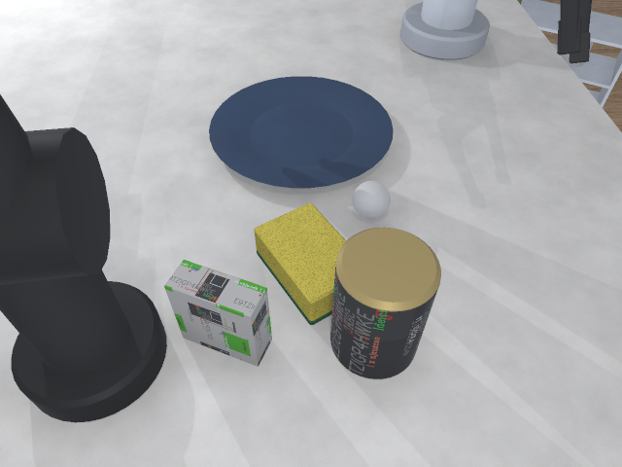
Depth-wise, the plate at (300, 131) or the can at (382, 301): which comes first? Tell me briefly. Should be the can.
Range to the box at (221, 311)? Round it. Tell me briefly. Roughly 36 centimetres from the viewpoint.
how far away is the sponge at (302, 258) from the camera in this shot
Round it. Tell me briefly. 44 centimetres or so.
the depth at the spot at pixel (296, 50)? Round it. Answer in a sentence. It's 76 centimetres away.
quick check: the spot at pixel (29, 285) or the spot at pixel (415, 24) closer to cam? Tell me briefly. the spot at pixel (29, 285)
